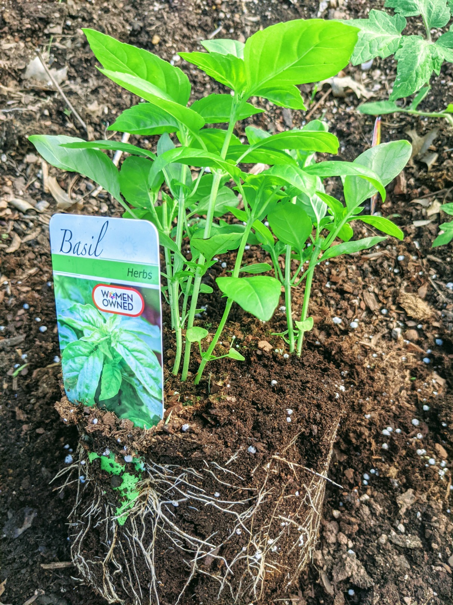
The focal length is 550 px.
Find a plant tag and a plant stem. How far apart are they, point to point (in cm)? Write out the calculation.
Plant tag: at (109, 314), depth: about 26.0 cm
Plant stem: at (208, 231), depth: about 27.5 cm
Gap in the image plane: about 6.2 cm
Depth gap = 27.5 - 26.0 = 1.5 cm
Distance = sqrt(gap in the image plane^2 + depth gap^2) = sqrt(6.2^2 + 1.5^2) = 6.4 cm
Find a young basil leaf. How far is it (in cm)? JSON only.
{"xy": [297, 53], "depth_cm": 22.7}
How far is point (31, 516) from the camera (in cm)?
33.5
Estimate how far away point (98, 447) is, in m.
0.290
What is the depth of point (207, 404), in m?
0.296
